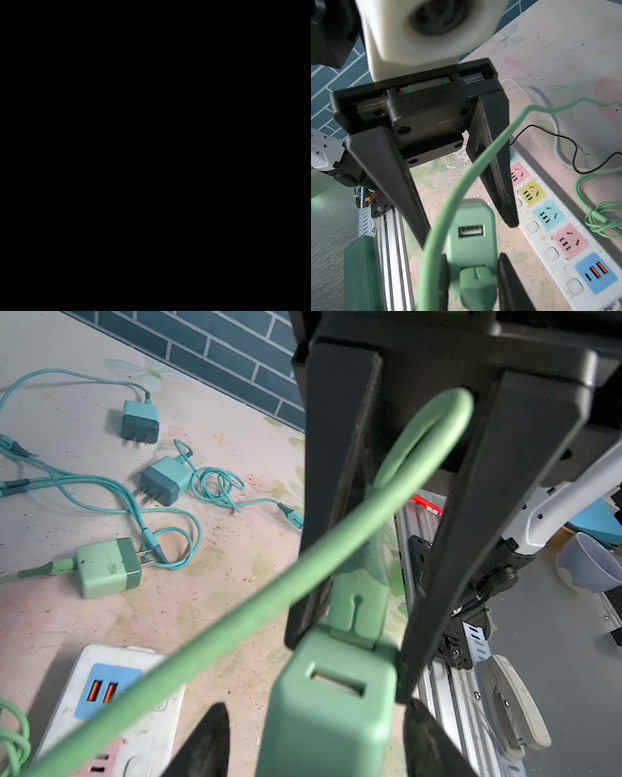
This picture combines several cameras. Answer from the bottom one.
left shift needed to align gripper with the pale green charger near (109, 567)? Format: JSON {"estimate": true}
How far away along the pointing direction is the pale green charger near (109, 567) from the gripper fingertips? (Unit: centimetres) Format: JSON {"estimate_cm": 19.0}
